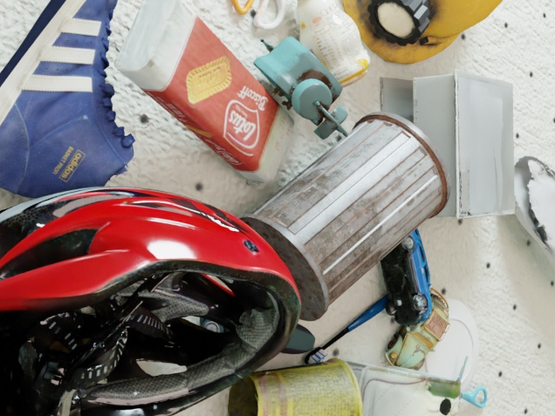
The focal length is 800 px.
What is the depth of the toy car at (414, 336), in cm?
94.0
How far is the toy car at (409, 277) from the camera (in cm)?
90.8
